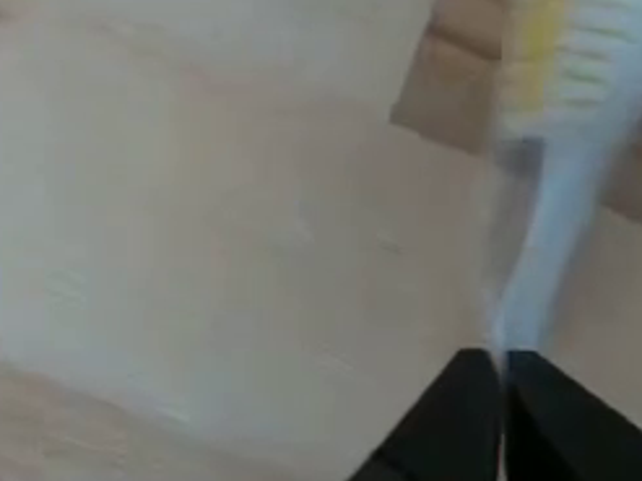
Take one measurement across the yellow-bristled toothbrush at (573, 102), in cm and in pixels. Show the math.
True size ≈ 1.8 cm
Edge pixels: (501, 83), (638, 121)
Size in the image = √((638 - 501)² + (121 - 83)²) = 142 px
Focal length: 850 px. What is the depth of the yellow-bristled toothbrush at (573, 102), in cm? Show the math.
Depth = focal length · true size / size in the image = 850 · 1.8 / 142 = 10.8 cm
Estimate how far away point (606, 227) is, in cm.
11.3
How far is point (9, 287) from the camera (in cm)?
11.6
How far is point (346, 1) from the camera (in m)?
0.104
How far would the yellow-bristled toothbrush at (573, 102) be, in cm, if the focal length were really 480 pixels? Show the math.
Depth = focal length · true size / size in the image = 480 · 1.8 / 142 = 6.1 cm
